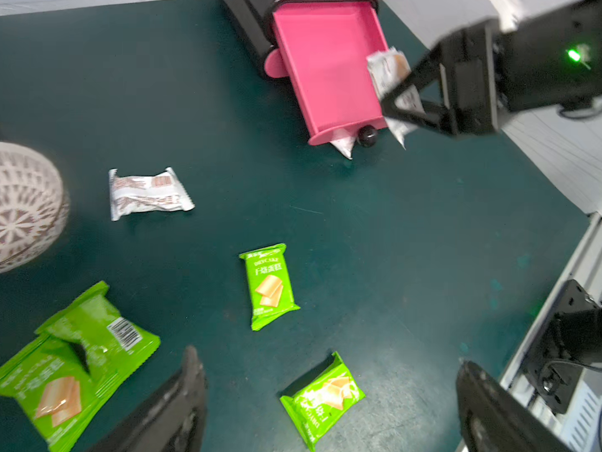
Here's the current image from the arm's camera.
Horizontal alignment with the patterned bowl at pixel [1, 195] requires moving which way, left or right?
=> left
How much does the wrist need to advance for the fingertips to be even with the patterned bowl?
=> 18.0 centimetres
